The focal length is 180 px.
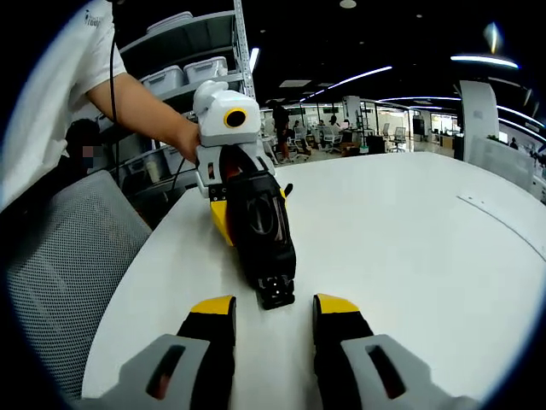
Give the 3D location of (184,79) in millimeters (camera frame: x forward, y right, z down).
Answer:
(912, -655, -949)

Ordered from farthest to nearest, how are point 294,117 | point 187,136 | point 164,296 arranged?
point 294,117, point 187,136, point 164,296

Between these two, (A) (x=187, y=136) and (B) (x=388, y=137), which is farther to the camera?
(B) (x=388, y=137)

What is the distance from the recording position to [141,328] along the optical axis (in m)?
0.099

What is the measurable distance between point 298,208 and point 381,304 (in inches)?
7.42

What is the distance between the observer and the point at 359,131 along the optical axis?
434.1 centimetres

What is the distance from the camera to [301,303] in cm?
12.1

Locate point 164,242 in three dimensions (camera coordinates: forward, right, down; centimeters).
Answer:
(23.6, -17.1, 4.7)

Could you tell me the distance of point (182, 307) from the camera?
0.412 ft

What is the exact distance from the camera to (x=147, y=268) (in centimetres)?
17.9

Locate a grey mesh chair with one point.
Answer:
(60, 272)

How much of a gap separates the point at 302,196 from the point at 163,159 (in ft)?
4.156

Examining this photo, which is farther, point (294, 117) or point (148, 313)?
point (294, 117)

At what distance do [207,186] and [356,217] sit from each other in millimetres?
188

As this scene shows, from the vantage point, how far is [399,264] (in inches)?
5.21

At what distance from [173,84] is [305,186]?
1.147m

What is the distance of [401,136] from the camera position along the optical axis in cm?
409.2

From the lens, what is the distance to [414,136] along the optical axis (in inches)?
158.71
